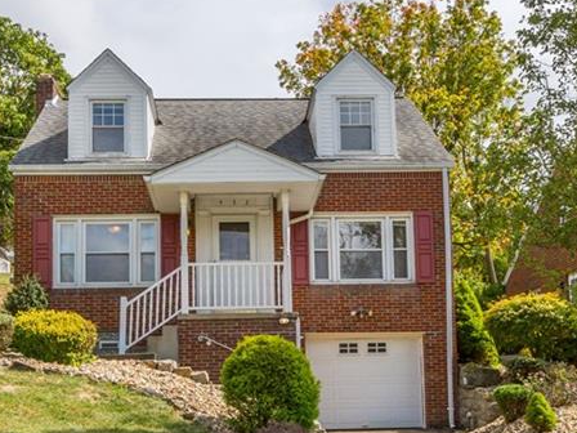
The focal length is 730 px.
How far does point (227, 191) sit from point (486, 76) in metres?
13.8

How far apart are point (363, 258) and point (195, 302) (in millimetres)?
3983

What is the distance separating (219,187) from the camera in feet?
48.0

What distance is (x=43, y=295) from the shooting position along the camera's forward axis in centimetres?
1477

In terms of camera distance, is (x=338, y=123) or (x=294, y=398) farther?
(x=338, y=123)

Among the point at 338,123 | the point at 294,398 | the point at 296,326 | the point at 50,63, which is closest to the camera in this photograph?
the point at 294,398

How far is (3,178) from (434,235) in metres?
24.5

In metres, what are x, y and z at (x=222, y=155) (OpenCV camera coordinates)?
(-1.33, -1.19, 14.55)

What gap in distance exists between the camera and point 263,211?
1636 cm

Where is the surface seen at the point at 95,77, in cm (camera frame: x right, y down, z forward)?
(-428, -304, 1629)

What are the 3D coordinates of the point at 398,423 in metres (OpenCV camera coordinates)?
(2.34, 4.42, 15.49)

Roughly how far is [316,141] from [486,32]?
12.0 m

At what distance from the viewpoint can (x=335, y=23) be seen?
26.9 metres

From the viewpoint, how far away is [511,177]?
1031 cm

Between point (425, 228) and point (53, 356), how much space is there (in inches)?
327

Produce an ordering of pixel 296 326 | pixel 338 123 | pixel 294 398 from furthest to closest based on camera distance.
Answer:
1. pixel 338 123
2. pixel 296 326
3. pixel 294 398

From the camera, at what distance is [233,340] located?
549 inches

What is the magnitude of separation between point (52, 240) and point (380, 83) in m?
8.09

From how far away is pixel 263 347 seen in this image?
9362mm

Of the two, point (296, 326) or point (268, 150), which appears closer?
point (296, 326)

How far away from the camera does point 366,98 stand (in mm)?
16890

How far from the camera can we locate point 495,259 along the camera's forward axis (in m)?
27.0

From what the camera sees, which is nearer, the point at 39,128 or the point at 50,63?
the point at 39,128
